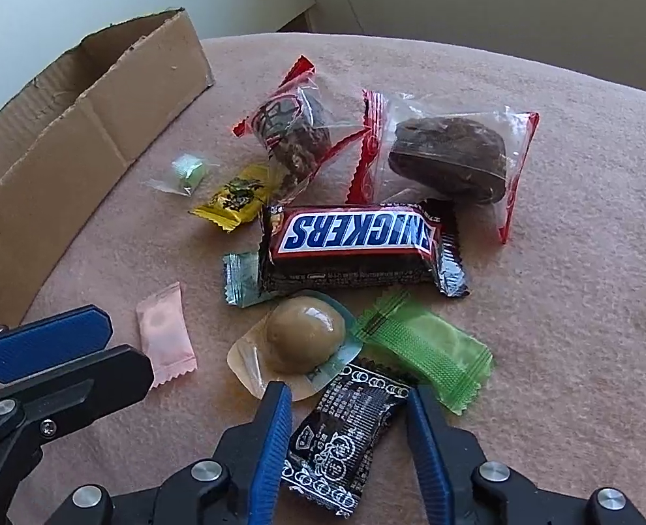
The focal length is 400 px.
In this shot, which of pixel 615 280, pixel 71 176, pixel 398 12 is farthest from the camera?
pixel 398 12

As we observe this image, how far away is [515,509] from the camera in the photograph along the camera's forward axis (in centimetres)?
5.9

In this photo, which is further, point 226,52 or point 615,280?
point 226,52

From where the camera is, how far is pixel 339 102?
218mm

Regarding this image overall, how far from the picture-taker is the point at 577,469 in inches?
3.67

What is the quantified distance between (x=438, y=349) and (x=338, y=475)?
5.1 cm

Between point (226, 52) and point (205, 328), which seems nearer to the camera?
point (205, 328)

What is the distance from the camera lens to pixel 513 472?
2.78 inches

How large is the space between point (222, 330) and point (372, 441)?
0.234ft

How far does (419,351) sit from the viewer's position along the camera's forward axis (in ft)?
0.406

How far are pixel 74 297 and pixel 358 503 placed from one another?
164 mm

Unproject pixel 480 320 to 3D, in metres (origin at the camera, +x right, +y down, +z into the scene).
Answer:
(0.055, 0.020, 0.131)

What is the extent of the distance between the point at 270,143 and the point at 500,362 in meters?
0.123

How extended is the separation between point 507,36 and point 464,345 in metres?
0.631

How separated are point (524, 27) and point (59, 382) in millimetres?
708

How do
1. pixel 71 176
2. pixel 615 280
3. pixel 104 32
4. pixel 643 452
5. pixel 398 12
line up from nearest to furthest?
pixel 643 452
pixel 615 280
pixel 71 176
pixel 104 32
pixel 398 12

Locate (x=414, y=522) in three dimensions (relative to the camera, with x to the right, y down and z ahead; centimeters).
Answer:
(2.6, 7.5, 9.7)

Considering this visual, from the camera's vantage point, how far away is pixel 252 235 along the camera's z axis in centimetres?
17.5

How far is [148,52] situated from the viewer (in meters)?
0.207

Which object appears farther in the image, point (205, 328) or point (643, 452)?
point (205, 328)

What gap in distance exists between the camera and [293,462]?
107mm

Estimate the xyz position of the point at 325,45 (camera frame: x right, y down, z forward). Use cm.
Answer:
(0.0, -16.0, 26.7)

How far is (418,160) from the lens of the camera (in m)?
0.147
